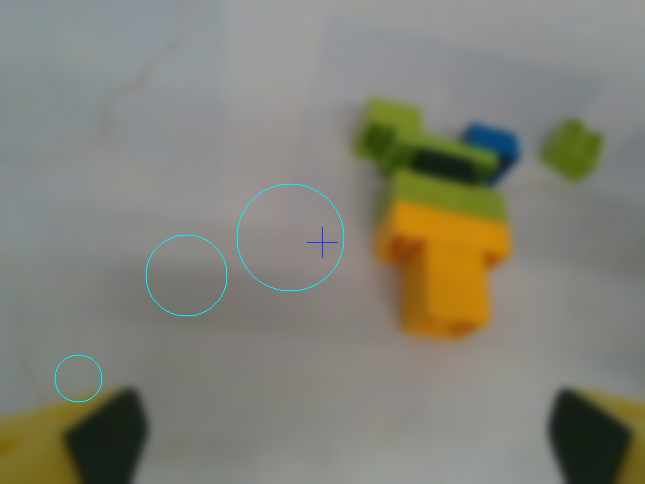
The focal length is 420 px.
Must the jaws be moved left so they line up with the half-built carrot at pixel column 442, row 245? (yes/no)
No.

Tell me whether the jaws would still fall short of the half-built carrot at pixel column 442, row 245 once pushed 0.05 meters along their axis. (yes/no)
Yes.

